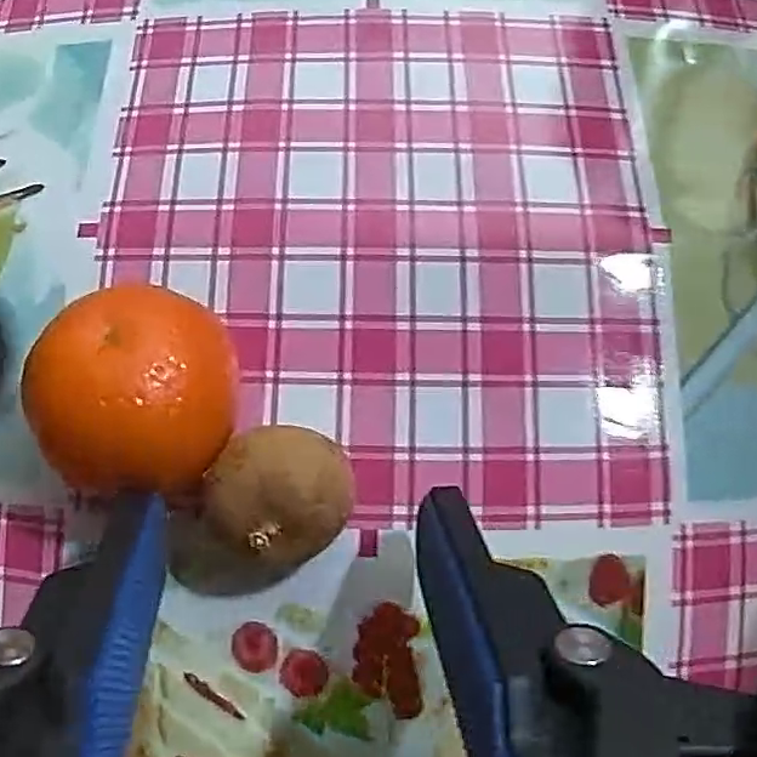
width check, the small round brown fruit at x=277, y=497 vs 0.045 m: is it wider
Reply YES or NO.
NO
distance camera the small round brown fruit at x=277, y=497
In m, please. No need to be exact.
0.12
